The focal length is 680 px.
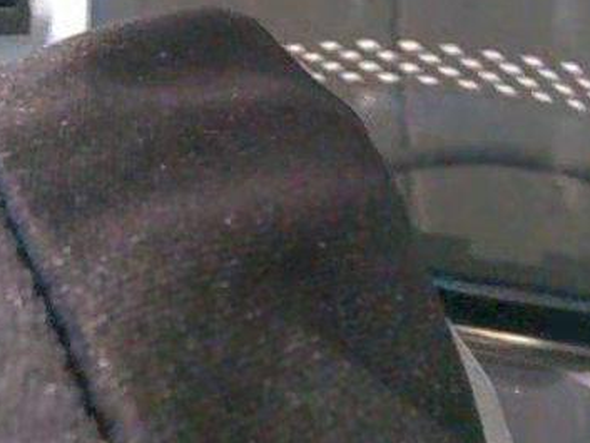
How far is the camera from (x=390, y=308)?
0.246 feet

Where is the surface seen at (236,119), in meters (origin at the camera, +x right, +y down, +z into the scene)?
(-0.007, -0.011, 0.075)

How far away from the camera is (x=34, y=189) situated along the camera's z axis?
6.4 cm

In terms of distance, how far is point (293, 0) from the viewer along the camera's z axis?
445mm

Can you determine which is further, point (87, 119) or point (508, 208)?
point (508, 208)

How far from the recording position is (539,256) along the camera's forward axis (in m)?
0.419

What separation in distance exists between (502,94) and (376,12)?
0.092 meters

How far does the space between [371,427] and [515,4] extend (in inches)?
15.04

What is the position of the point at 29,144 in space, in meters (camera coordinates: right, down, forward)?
(-0.027, -0.008, 0.066)

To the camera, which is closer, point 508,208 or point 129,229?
point 129,229

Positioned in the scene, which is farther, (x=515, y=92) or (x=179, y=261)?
(x=515, y=92)

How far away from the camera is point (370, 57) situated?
17.16 inches

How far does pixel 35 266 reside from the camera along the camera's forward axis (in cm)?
6.1

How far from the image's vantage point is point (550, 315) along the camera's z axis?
0.405 metres

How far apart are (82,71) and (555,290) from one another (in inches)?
15.29

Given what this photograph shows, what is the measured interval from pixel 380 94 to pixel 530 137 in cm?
9.4

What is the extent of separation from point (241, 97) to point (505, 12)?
1.188ft

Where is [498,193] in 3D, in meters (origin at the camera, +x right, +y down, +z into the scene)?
(0.122, -0.018, 0.423)

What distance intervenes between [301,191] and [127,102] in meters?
0.022

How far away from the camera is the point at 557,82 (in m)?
0.397

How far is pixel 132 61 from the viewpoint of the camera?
0.079 m
